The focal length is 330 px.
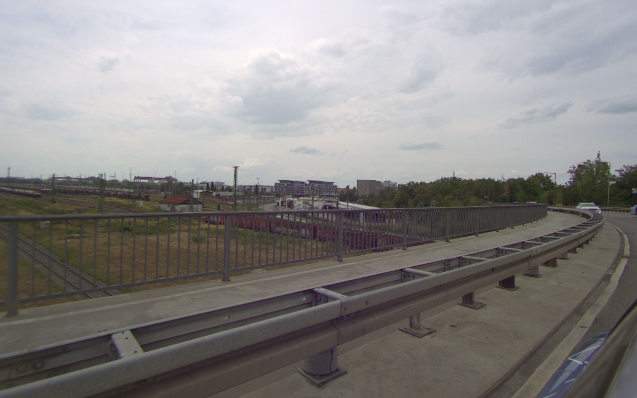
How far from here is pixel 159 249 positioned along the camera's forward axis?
50063 mm

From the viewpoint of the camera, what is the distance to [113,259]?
4224 cm

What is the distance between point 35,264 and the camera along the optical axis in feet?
132

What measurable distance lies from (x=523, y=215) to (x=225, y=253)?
4131cm

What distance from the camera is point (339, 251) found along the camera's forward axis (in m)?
53.2

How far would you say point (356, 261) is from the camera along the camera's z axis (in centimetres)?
4643

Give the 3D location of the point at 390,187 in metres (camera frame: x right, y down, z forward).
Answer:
(15.65, -1.54, 67.78)

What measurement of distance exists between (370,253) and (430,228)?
4270cm

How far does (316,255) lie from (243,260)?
36.2 feet

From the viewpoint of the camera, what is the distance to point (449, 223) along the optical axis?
9.65 m

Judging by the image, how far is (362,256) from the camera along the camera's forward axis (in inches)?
1953

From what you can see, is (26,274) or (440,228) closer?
(440,228)

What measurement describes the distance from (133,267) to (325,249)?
27.5m

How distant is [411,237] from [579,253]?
173 inches

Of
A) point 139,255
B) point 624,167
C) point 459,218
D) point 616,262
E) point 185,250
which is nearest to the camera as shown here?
point 616,262

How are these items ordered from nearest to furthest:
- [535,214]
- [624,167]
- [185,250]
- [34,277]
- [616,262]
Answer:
1. [616,262]
2. [535,214]
3. [34,277]
4. [185,250]
5. [624,167]

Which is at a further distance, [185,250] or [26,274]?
[185,250]

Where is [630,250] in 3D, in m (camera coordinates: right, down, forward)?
(9.26, 1.57, 9.64)

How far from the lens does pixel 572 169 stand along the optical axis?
2857 inches

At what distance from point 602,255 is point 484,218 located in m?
3.55

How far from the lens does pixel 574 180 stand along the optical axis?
239 feet

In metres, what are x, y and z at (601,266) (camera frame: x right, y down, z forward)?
(6.20, 1.48, 7.10)
